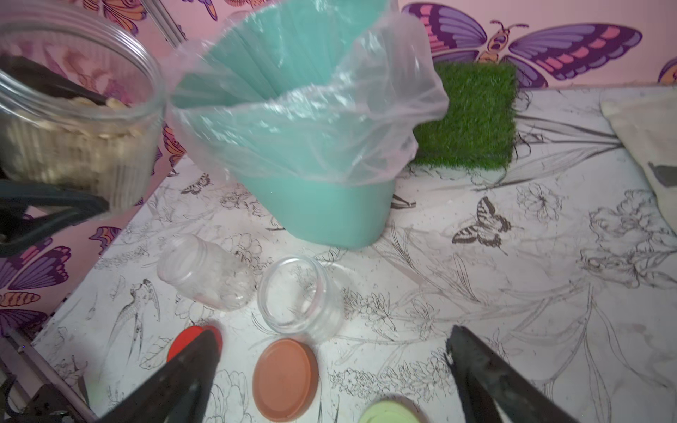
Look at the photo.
**Distance between end-effector fingertips and the teal bin located at (302,102)? (in cm) Roughly is fine. Answer in JSON.**
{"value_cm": 13}

